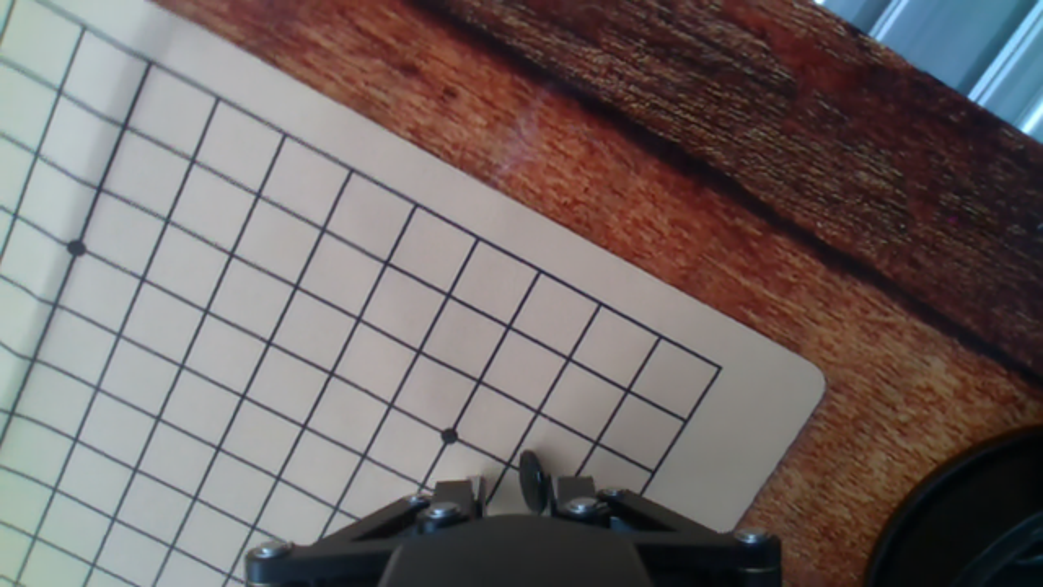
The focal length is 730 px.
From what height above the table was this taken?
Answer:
around 9.6 inches
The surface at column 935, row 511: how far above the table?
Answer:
around 0.8 inches
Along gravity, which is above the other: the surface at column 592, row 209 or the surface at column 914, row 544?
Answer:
the surface at column 914, row 544
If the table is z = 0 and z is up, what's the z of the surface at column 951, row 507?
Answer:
around 1.0 inches
